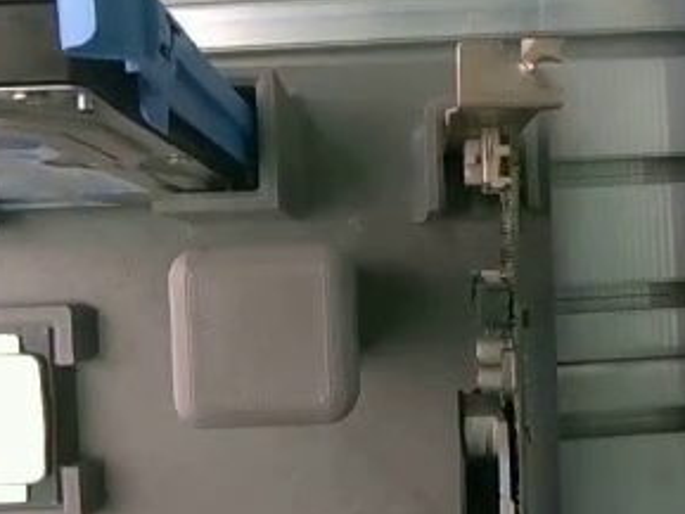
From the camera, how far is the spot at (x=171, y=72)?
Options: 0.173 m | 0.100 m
0.173 m
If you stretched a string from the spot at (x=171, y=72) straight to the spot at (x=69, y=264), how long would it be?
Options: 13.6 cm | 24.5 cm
13.6 cm
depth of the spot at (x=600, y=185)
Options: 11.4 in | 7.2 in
11.4 in
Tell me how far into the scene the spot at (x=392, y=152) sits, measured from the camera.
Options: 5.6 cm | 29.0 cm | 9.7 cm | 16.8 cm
29.0 cm
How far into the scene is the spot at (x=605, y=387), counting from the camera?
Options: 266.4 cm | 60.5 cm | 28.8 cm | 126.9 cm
28.8 cm
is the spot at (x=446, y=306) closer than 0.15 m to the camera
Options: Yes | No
No
